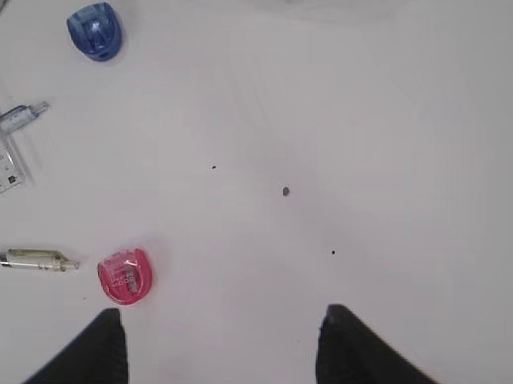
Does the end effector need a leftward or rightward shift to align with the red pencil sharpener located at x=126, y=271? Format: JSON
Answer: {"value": "left"}
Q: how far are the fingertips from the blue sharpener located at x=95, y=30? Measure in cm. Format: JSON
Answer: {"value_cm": 32}
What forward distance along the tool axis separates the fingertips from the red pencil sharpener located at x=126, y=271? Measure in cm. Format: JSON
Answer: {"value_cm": 22}
